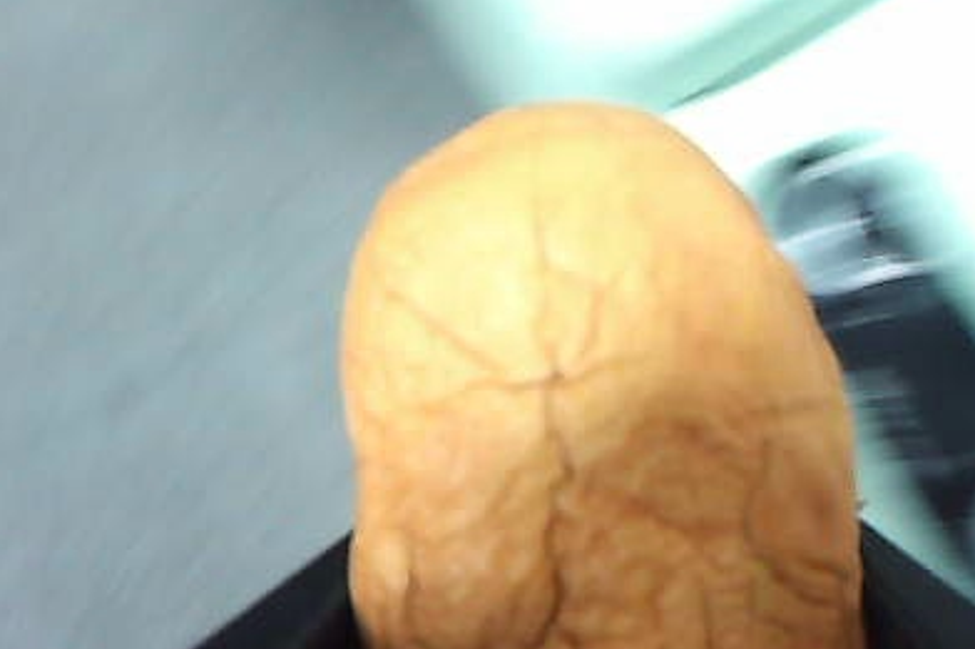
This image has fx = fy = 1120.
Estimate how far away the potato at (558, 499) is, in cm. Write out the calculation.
True size ≈ 4.5 cm
Endpoints: (358, 507), (851, 489)
Size in the image = sqrt((851 - 358)^2 + (507 - 489)^2) = 493 px
Distance from the camera = focal length * true size / size in the image = 1120 * 4.5 / 493 = 10.2 cm
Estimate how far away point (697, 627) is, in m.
0.10
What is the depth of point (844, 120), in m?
0.28
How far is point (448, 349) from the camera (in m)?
0.10
